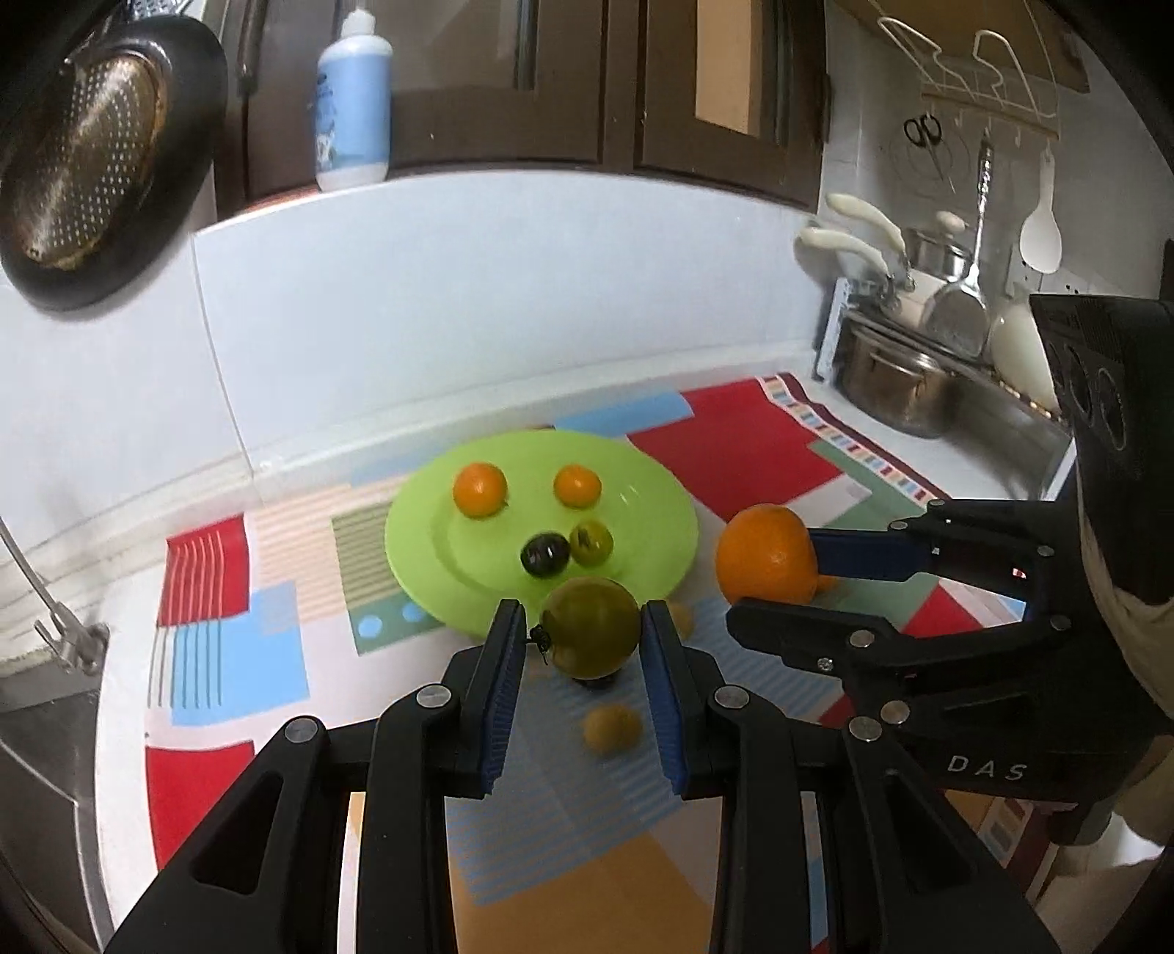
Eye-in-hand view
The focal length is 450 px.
Would a 5 cm slot accommodate the dark fruit @ <548, 551> widthwise? Answer yes or no.
=> Yes.
How far from the camera would you say the green plate is in cm? Just the number.
=> 28.7
